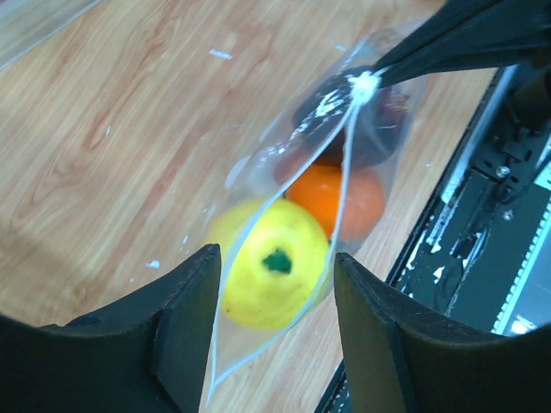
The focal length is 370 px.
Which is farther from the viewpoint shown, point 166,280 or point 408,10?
point 408,10

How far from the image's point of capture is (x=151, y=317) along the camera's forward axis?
0.07m

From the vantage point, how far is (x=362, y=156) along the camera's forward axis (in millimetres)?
227

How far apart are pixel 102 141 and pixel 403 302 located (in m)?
0.40

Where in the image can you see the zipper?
(344,181)

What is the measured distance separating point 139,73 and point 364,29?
0.28 m

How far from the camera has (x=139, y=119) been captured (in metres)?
0.41

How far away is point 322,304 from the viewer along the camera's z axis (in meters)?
0.40

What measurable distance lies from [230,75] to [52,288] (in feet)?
1.00

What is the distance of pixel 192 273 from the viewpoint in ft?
0.36

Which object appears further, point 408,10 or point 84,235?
point 408,10

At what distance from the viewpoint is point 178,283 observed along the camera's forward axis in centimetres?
10.1

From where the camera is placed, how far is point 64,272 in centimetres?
38.7

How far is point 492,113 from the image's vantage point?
1.425 ft

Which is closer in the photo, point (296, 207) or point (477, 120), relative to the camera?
point (296, 207)

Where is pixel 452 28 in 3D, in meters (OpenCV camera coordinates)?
(0.081, -0.081, 0.166)

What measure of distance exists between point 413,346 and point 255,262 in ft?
0.43

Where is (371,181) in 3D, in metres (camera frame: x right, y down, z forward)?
(0.070, -0.018, 0.265)
